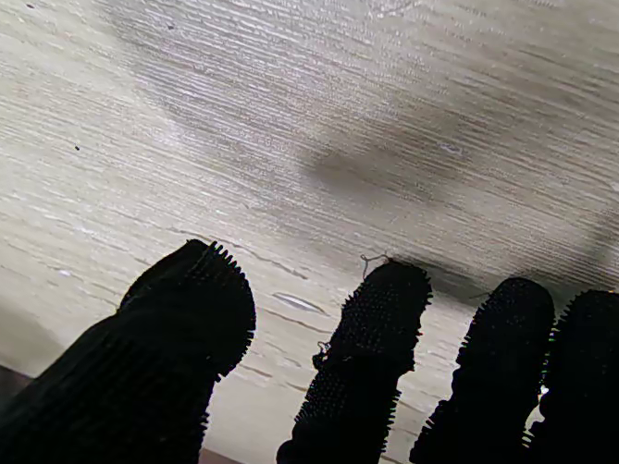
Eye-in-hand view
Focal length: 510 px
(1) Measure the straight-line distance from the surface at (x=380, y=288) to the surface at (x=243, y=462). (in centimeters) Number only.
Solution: 44.0
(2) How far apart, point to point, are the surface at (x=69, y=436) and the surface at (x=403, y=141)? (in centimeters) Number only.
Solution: 7.4
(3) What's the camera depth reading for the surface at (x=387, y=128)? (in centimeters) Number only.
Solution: 10.0
